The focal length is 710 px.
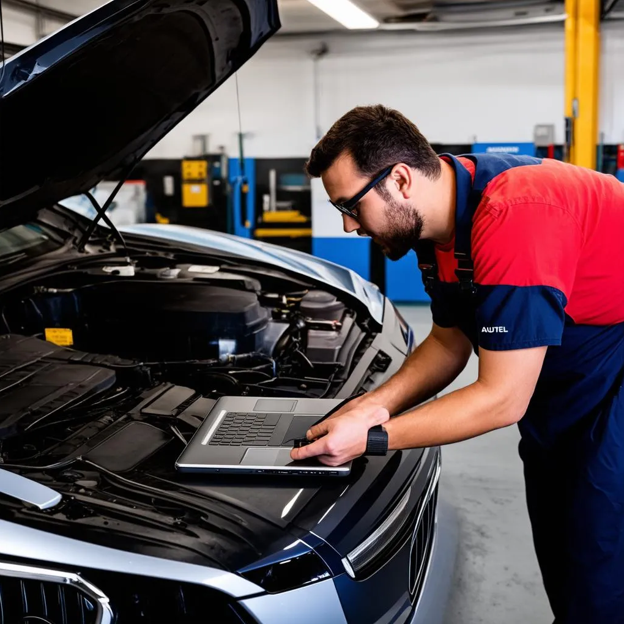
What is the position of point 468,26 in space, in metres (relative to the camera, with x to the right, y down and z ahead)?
(1.41, -2.57, 6.38)

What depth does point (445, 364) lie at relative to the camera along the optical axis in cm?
160

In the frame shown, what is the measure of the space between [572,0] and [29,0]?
4.68m

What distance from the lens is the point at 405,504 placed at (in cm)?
144

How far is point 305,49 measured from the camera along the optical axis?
23.9ft

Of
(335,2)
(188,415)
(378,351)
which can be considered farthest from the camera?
(335,2)

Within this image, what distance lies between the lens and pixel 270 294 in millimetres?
2553

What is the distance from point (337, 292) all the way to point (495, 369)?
53.1 inches

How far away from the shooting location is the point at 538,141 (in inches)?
248

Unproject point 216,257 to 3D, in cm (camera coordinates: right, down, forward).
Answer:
(-37, -21, 276)

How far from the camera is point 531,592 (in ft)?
6.83

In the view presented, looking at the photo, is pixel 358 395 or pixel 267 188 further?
pixel 267 188

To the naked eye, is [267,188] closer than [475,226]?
No

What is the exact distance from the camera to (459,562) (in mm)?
2224

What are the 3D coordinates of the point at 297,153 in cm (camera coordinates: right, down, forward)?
(-16, -168, 754)

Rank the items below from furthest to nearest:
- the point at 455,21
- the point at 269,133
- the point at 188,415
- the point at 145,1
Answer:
the point at 269,133
the point at 455,21
the point at 188,415
the point at 145,1

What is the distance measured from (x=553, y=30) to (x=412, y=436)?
21.2 feet

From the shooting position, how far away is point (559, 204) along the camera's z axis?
1.24m

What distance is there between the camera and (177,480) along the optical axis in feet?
4.29

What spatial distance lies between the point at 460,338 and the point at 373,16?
17.0 ft

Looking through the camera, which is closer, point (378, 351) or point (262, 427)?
point (262, 427)

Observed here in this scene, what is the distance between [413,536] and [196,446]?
1.59ft

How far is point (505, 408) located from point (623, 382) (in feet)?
1.13
